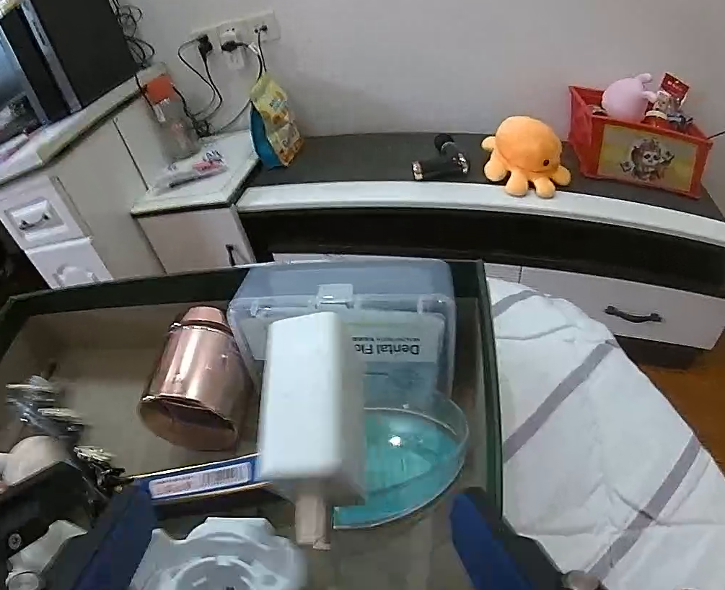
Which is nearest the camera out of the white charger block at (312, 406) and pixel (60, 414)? The white charger block at (312, 406)
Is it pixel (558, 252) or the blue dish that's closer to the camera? The blue dish
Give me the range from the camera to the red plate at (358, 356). Not in this picture
